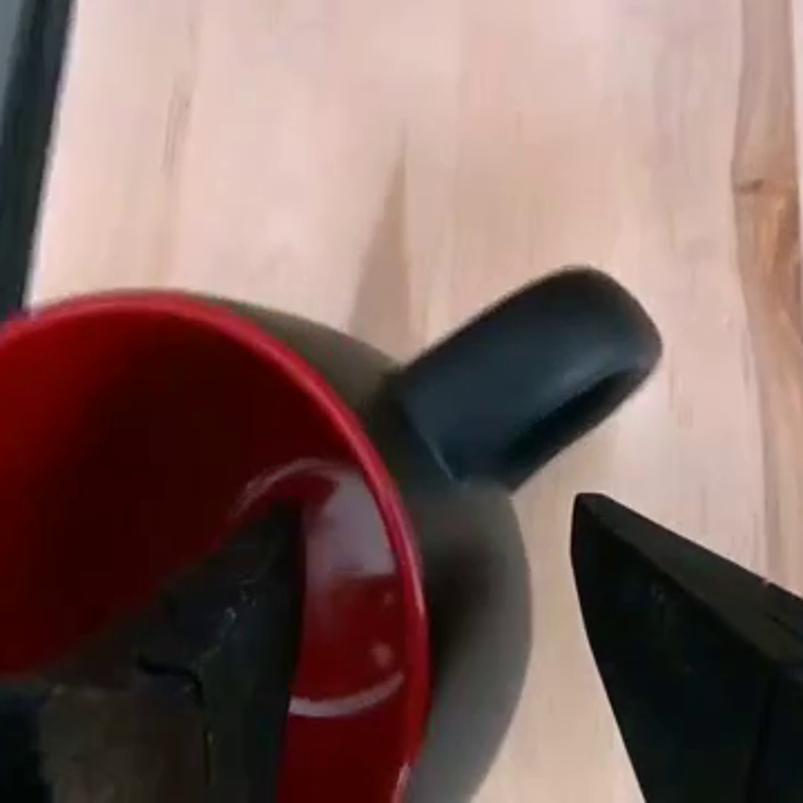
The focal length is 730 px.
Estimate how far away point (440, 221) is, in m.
0.207
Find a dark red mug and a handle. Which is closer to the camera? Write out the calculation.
Dark red mug: pixel (148, 411), depth ~ 13.6 cm
Handle: pixel (529, 375), depth ~ 10.2 cm
Depths: 10.2 < 13.6
Answer: handle
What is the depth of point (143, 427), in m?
0.138
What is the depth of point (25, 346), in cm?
10.6
